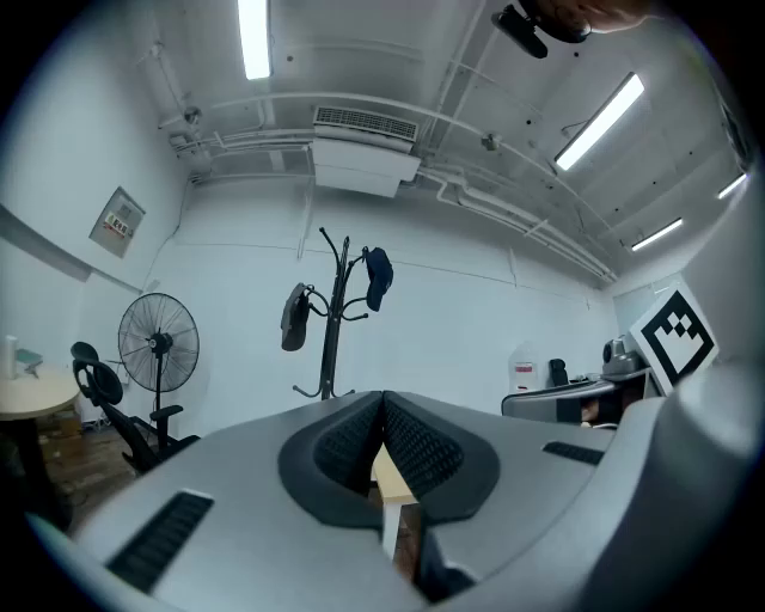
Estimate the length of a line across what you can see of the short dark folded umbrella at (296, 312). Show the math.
True size ≈ 30.9 cm
Opposite edges: (288, 350), (303, 283)
Size in the image = √((303 - 288)² + (350 - 283)²) = 69 px
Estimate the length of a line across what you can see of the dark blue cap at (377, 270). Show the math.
True size ≈ 25.7 cm
Opposite edges: (376, 248), (380, 305)
Size in the image = √((380 - 376)² + (305 - 248)²) = 57 px
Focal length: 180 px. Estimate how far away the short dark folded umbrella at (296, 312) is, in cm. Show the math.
Depth = focal length · true size / size in the image = 180 · 30.9 / 69 = 80.6 cm
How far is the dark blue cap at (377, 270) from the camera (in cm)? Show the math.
Depth = focal length · true size / size in the image = 180 · 25.7 / 57 = 81.2 cm
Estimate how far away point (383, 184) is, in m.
1.75
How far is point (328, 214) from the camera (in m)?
1.86
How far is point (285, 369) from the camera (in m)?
1.38
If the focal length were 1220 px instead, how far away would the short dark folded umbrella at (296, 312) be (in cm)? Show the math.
Depth = focal length · true size / size in the image = 1220 · 30.9 / 69 = 546.3 cm
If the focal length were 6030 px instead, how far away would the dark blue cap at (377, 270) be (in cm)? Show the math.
Depth = focal length · true size / size in the image = 6030 · 25.7 / 57 = 2718.8 cm
